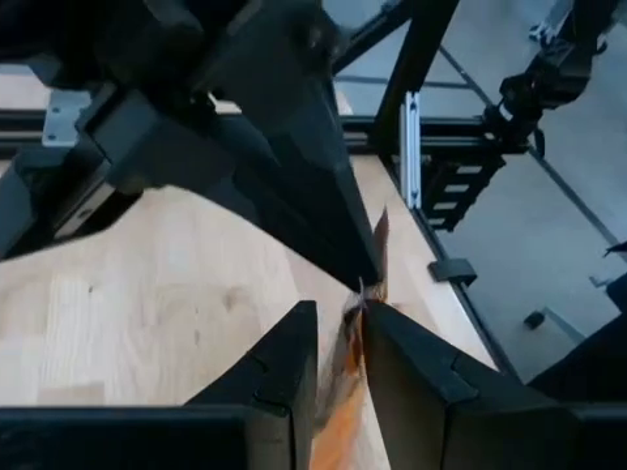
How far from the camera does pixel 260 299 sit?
16.82 inches

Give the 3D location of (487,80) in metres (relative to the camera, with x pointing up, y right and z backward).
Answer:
(1.033, 1.160, -2.867)

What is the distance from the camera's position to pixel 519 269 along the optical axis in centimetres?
176.8

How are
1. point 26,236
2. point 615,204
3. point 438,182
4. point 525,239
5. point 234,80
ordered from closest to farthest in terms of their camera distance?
1. point 234,80
2. point 26,236
3. point 438,182
4. point 525,239
5. point 615,204

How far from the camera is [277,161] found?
0.126 meters

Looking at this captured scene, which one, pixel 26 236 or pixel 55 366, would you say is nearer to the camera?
pixel 26 236

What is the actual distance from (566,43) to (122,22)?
0.692 meters

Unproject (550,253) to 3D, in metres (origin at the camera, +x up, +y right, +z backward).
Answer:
(-0.083, 1.030, -1.873)

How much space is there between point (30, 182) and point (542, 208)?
90.52 inches

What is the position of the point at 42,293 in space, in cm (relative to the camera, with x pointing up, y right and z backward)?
(-5.4, -25.0, -37.8)

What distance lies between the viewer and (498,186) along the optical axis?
84.02 inches

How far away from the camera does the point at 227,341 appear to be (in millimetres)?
389

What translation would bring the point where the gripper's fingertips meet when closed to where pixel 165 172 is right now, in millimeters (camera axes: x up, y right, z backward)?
(38, -48, -8)

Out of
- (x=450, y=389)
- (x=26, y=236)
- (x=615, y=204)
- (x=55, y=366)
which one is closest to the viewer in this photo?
(x=450, y=389)

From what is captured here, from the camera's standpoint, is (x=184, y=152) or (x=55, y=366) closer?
(x=184, y=152)

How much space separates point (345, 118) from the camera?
0.642 meters

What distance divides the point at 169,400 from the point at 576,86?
0.675 m

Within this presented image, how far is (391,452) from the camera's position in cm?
8.4

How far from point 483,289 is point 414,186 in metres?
1.226

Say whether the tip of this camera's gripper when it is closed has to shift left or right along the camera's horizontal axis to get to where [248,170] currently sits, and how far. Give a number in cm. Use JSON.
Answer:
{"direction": "left", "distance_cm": 2.4}

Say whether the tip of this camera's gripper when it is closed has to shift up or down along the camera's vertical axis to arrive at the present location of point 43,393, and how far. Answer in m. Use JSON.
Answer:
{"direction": "down", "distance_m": 0.106}

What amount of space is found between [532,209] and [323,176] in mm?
2206

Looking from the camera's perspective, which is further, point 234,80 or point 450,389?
point 234,80

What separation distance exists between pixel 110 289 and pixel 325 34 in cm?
36.3

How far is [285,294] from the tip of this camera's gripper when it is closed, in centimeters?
33.4

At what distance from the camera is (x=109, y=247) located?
1.398 ft

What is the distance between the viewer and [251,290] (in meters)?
0.432
